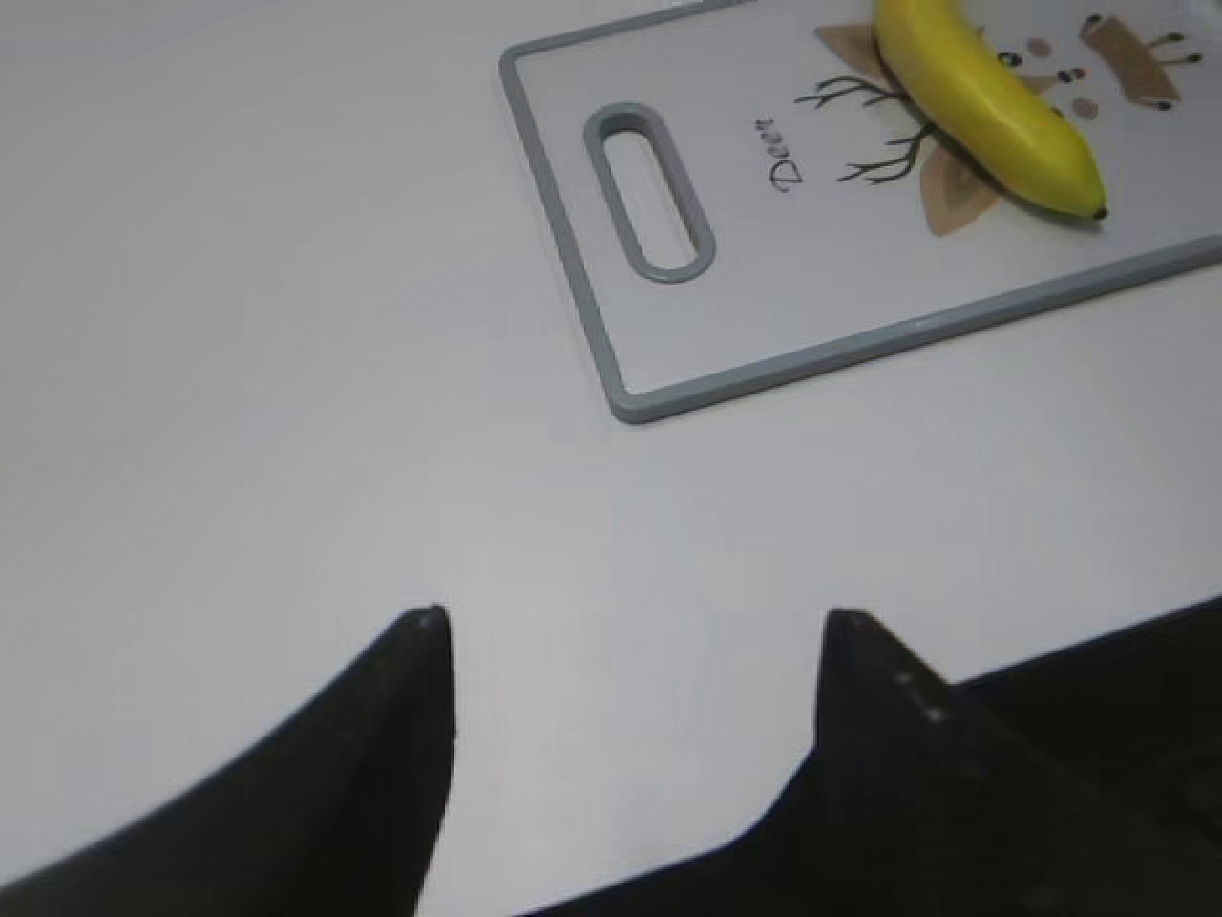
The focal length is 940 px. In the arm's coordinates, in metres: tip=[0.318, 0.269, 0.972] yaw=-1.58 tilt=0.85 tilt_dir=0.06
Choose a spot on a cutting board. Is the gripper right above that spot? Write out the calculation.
Cutting board: at (833, 258)
Spot straight below the gripper: (663, 823)
Gap right in the picture ≈ 0.076 m
Gap up in the picture ≈ 0.226 m
Picture right, in the arm's axes = (cos(yaw), sin(yaw)) = (cos(-1.58), sin(-1.58)) = (-0.009, -1.000)
Picture up, in the arm's axes = (-sin(yaw), cos(yaw)) = (1.000, -0.009)
Move = gap right × picture right + gap up × picture up = 0.076 × (-0.009, -1.000) + 0.226 × (1.000, -0.009) = (0.225, -0.078) m
Goal = tip + move = (0.318, 0.269) + (0.225, -0.078) = (0.543, 0.191) m
Length of the move = √(0.225² + (-0.078)²) = 0.238 m
Lined up (within 0.02 m)? 0.238 ≥ 0.02, so no
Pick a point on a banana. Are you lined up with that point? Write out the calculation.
Banana: at (944, 65)
Spot straight below the gripper: (663, 823)
Gap right in the picture ≈ 0.127 m
Gap up in the picture ≈ 0.306 m
Picture right, in the arm's axes = (cos(yaw), sin(yaw)) = (cos(-1.58), sin(-1.58)) = (-0.009, -1.000)
Picture up, in the arm's axes = (-sin(yaw), cos(yaw)) = (1.000, -0.009)
Move = gap right × picture right + gap up × picture up = 0.127 × (-0.009, -1.000) + 0.306 × (1.000, -0.009) = (0.305, -0.130) m
Goal = tip + move = (0.318, 0.269) + (0.305, -0.130) = (0.623, 0.139) m
Length of the move = √(0.305² + (-0.130)²) = 0.332 m
Lined up (within 0.02 m)? 0.332 ≥ 0.02, so no
